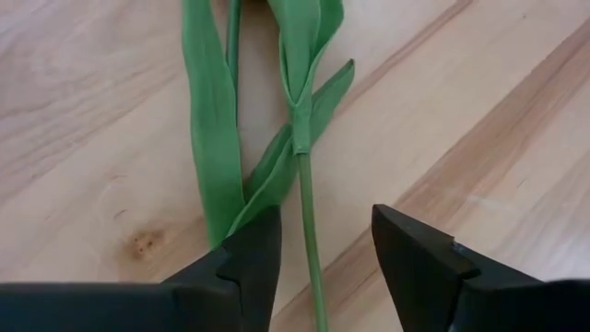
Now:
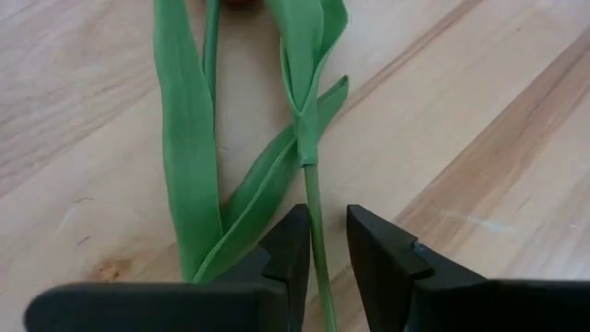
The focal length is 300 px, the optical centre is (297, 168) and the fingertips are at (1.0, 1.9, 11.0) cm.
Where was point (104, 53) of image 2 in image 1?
[133, 40]
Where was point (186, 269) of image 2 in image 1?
[214, 238]
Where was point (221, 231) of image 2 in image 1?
[245, 204]
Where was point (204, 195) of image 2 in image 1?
[228, 175]
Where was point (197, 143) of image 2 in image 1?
[221, 128]
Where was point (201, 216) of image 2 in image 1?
[226, 191]
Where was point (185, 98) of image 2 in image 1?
[212, 83]
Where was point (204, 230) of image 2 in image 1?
[229, 203]
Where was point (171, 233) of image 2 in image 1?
[199, 208]
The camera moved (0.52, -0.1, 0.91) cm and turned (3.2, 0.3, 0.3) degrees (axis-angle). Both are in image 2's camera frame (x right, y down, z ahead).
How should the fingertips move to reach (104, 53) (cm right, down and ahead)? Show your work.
Match in image 1: (133, 40)
Lens distortion: small
With the camera's turn undone = (133, 40) rotated by (-3.2, -0.3, -0.3) degrees = (134, 60)
Shift in x = 134 − 104 = 30 px
Pixels from centre = 134 − 297 = -163 px
Depth = (focal length × move right − pixels from centre × move ahead) / shift = (300 × 0.52 − (-163) × 0.91) / 30 = (156 − (-148.33)) / 30 = 304.33 / 30 = 10.1 cm
Right of the camera = (x − centre x) × depth / focal length = (104 − 297) × 10.1 / 300 = -6.5 cm
Down from the camera = (y − centre y) × depth / focal length = (53 − 168) × 10.1 / 300 = -3.9 cm
From the fingertips = (right, down, depth) − fingertips = (-6.5, -3.9, 10.1) − (1.0, 1.9, 11.0) = (-7.5, -5.8, -0.9) cm
Between the fingers? no
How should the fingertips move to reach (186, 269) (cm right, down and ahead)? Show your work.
Match in image 1: (214, 238)
Lens distortion: small
With the camera's turn undone = (214, 238) rotated by (-3.2, -0.3, -0.3) degrees = (211, 256)
Shift in x = 211 − 186 = 25 px
Pixels from centre = 211 − 297 = -86 px
Depth = (focal length × move right − pixels from centre × move ahead) / shift = (300 × 0.52 − (-86) × 0.91) / 25 = (156 − (-78.26)) / 25 = 234.26 / 25 = 9.4 cm
Right of the camera = (x − centre x) × depth / focal length = (186 − 297) × 9.4 / 300 = -3.5 cm
Down from the camera = (y − centre y) × depth / focal length = (269 − 168) × 9.4 / 300 = 3.2 cm
From the fingertips = (right, down, depth) − fingertips = (-3.5, 3.2, 9.4) − (1.0, 1.9, 11.0) = (-4.5, 1.3, -1.6) cm
Between the fingers? maybe
